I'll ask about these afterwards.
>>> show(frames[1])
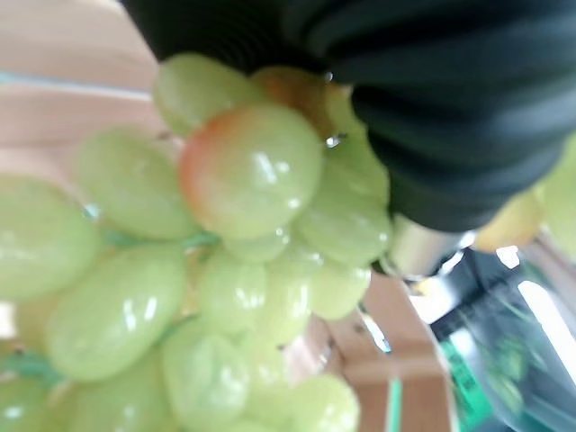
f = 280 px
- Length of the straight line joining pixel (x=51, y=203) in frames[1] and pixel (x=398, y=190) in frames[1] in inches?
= 3.4
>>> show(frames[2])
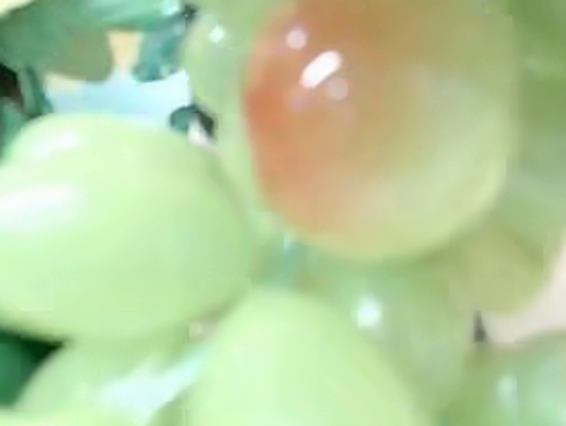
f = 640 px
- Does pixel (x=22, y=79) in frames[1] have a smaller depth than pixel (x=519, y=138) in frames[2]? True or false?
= false
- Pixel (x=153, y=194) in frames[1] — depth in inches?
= 2.9
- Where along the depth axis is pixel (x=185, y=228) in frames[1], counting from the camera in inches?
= 3.1
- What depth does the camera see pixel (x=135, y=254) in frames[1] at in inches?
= 3.2
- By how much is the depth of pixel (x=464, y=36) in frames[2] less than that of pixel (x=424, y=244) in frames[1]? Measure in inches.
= 0.8
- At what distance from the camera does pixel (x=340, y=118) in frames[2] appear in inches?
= 2.4
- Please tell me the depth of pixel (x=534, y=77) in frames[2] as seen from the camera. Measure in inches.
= 2.8
